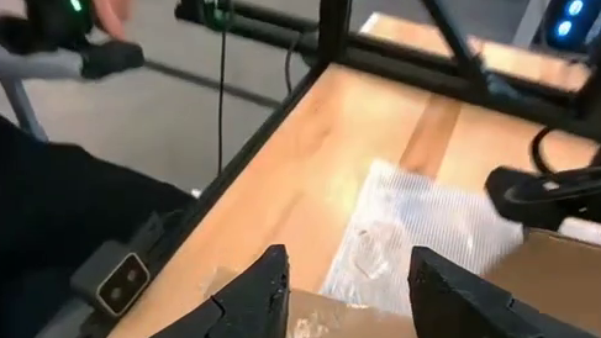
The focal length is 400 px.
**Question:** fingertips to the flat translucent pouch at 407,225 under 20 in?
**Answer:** Yes.

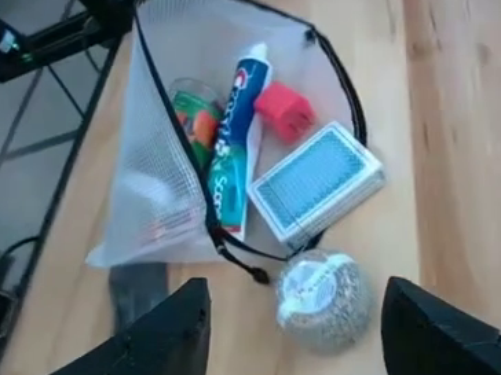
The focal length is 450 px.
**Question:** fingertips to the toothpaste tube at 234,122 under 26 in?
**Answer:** Yes.

